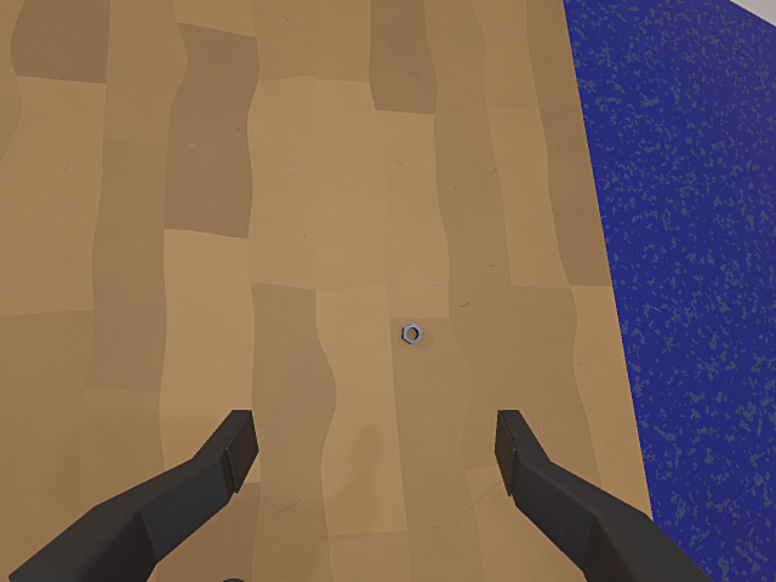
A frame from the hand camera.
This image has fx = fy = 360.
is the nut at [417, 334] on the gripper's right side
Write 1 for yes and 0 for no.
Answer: 1
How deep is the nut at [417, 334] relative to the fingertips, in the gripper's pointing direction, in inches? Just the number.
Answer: 3.4
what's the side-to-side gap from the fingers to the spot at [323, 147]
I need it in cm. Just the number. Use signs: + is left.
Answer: 3.8
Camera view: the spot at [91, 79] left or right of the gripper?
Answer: left
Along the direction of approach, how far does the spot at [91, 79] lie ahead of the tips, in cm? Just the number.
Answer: 11.7
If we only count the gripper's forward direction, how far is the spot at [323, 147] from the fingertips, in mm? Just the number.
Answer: 130
